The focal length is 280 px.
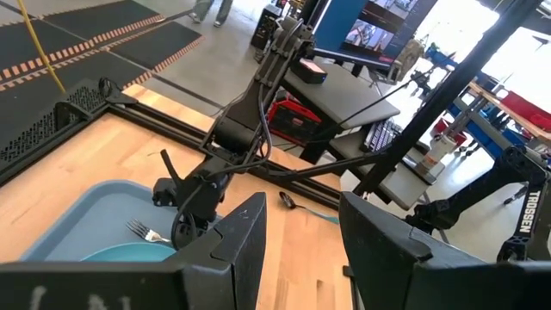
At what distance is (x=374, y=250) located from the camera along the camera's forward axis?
0.075 metres

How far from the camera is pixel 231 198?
70.0 centimetres

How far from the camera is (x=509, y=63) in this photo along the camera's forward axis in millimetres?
4809

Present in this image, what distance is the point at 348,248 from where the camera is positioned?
0.310 ft

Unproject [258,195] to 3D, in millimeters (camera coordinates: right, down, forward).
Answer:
(-7, 14, 99)

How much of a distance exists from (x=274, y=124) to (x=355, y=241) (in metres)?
2.640

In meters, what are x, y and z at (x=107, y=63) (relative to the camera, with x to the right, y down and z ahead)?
(-1.475, -0.815, 2.385)

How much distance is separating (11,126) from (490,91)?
5.928m

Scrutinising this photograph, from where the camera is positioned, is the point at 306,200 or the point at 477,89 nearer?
the point at 306,200

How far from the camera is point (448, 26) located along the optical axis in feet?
14.972

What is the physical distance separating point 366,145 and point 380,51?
536 millimetres

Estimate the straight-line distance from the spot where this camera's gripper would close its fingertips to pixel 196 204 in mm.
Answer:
337

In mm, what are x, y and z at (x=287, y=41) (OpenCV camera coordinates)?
(18, -202, 485)

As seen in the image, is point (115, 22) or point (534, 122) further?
point (534, 122)

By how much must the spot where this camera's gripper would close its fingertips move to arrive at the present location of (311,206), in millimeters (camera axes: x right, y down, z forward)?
(87, 122, 700)

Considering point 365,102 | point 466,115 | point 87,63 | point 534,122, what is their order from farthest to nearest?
point 466,115 → point 534,122 → point 87,63 → point 365,102

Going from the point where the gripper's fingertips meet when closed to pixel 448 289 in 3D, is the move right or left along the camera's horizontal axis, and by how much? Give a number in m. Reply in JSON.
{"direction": "right", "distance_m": 0.019}

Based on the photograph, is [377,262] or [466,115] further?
[466,115]

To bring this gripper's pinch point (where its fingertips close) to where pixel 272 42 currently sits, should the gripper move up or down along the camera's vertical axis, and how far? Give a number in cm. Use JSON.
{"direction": "up", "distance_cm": 22.5}

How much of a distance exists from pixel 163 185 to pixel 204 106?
2.211 metres

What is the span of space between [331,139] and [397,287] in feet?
3.276

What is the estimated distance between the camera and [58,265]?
0.116 ft

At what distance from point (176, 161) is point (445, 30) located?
5401 millimetres

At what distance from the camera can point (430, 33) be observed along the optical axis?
188.59 inches

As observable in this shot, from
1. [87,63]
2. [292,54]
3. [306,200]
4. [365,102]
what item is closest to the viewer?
[292,54]

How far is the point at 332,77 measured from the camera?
1339 mm

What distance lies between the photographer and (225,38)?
13.290ft
